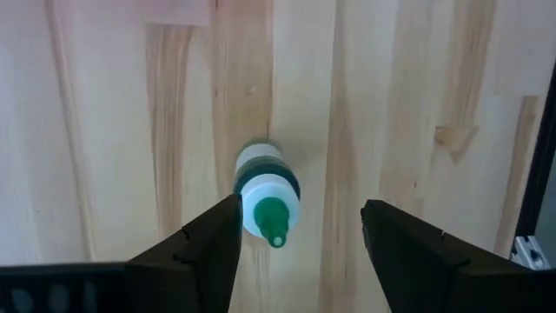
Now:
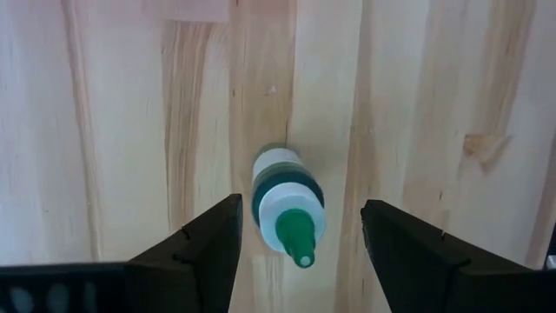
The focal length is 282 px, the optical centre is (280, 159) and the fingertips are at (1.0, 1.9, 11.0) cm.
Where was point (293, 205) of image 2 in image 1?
[270, 193]
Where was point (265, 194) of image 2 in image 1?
[245, 184]
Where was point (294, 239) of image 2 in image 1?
[269, 223]
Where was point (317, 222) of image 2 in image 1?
[292, 208]
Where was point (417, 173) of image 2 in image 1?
[392, 164]
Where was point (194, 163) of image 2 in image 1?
[180, 161]
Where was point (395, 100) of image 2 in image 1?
[369, 96]
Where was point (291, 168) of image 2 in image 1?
[270, 161]
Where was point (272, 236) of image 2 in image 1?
[250, 221]
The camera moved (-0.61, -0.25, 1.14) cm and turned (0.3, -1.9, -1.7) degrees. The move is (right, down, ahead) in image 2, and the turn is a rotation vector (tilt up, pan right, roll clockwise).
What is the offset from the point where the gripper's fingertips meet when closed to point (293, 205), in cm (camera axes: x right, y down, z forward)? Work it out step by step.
In image 1: (270, 193)
Lens distortion: small
With the camera's turn undone = (270, 193) rotated by (-0.3, 1.9, 1.7) degrees = (278, 194)
Parallax in x = 278 - 293 = -15 px
Pixels from centre = 278 - 280 = -2 px
Depth = (focal length * move right - pixels from centre * move ahead) / parallax = (282 * (-0.61) - (-2) * 1.14) / (-15) = (-172.02 - (-2.28)) / (-15) = -169.74 / (-15) = 11.3 cm
Right of the camera = (x - centre x) * depth / focal length = (293 - 280) * 11.3 / 282 = 0.5 cm
Down from the camera = (y - centre y) * depth / focal length = (205 - 159) * 11.3 / 282 = 1.8 cm
From the fingertips = (right, down, depth) - fingertips = (0.5, 1.8, 11.3) - (1.0, 1.9, 11.0) = (-0.5, -0.1, 0.3) cm
Is that point where the fingertips would close? yes
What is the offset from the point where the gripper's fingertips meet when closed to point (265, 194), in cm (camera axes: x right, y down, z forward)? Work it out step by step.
In image 1: (245, 184)
Lens distortion: small
With the camera's turn undone = (245, 184) rotated by (-0.3, 1.9, 1.7) degrees = (254, 184)
Parallax in x = 254 - 265 = -11 px
Pixels from centre = 254 - 280 = -26 px
Depth = (focal length * move right - pixels from centre * move ahead) / parallax = (282 * (-0.61) - (-26) * 1.14) / (-11) = (-172.02 - (-29.64)) / (-11) = -142.38 / (-11) = 12.9 cm
Right of the camera = (x - centre x) * depth / focal length = (265 - 280) * 12.9 / 282 = -0.7 cm
Down from the camera = (y - centre y) * depth / focal length = (194 - 159) * 12.9 / 282 = 1.6 cm
From the fingertips = (right, down, depth) - fingertips = (-0.7, 1.6, 12.9) - (1.0, 1.9, 11.0) = (-1.7, -0.3, 1.9) cm
Is that point where the fingertips would close? no
